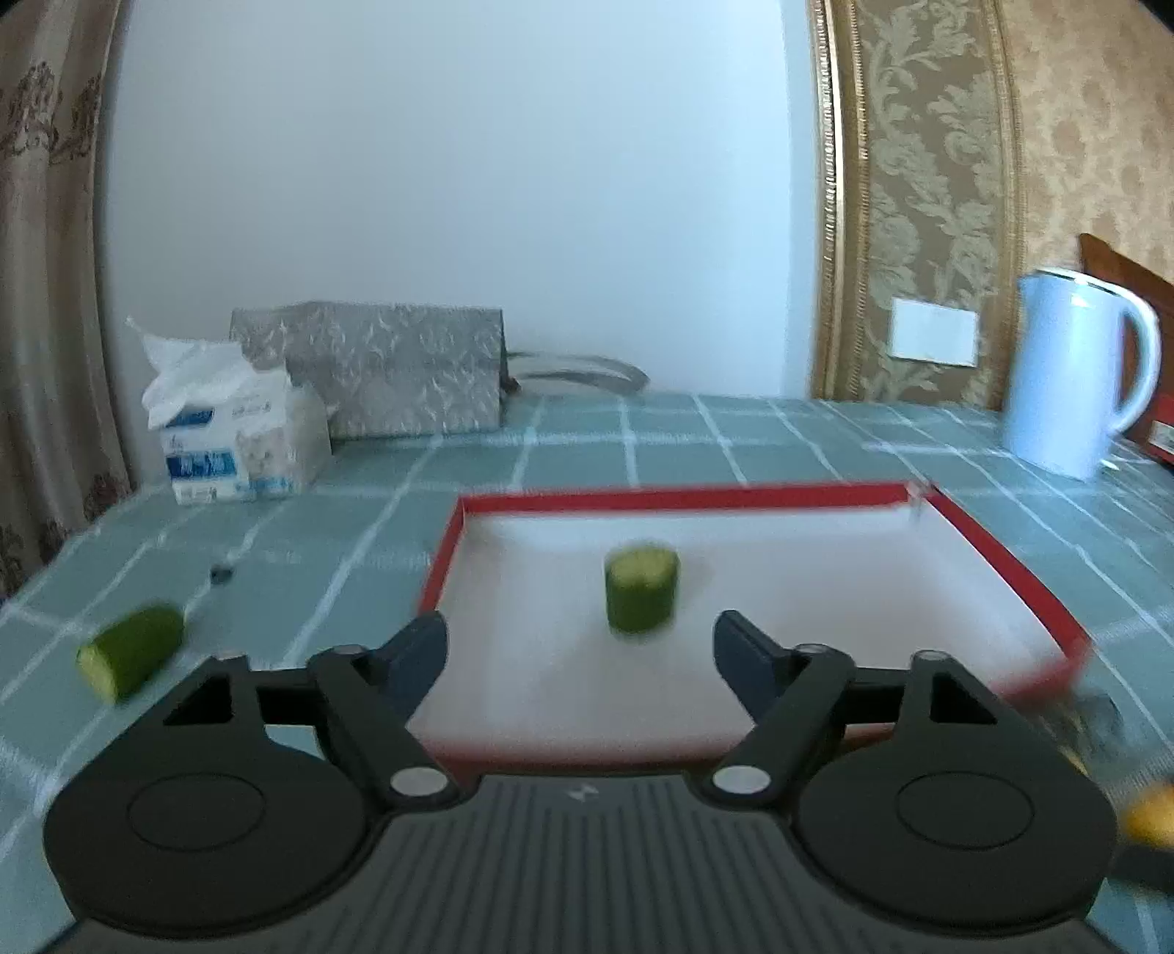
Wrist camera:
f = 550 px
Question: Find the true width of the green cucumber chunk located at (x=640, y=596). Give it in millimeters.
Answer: Best guess: 34 millimeters.

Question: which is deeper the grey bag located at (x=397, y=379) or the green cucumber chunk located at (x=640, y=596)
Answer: The grey bag lies farther out.

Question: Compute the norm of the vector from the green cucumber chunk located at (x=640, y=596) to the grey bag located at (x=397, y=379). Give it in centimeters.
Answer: 36.6 centimeters

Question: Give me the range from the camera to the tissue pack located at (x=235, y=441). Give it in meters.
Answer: 0.374 meters.

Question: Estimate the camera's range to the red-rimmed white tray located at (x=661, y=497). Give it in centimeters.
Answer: The camera is 34.0 centimeters from the red-rimmed white tray located at (x=661, y=497).

